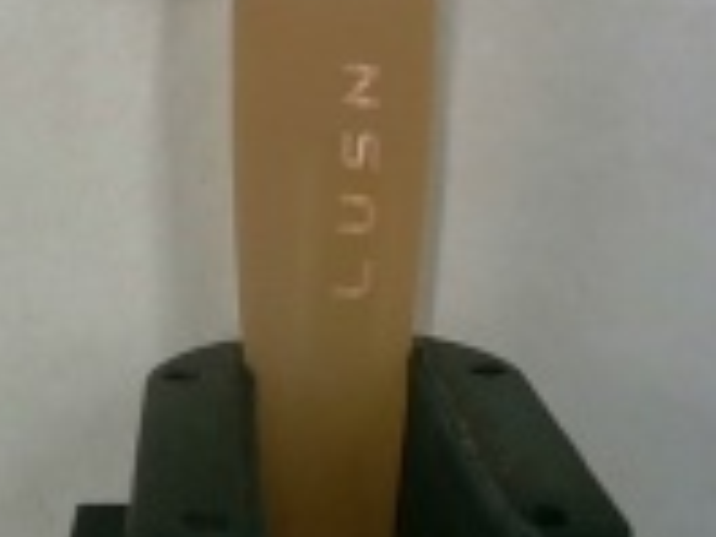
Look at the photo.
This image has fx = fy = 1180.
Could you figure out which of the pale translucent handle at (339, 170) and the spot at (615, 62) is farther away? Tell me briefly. The spot at (615, 62) is further.
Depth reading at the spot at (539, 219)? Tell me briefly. Maybe 11.8 cm.
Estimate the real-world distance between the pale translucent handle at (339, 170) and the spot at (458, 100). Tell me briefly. ~3.7 cm
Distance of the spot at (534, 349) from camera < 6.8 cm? nope
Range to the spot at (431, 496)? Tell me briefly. It's 8.3 cm away.
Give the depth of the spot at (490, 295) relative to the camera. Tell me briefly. It's 11.6 cm away.
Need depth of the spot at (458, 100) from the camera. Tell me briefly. 11.9 cm.
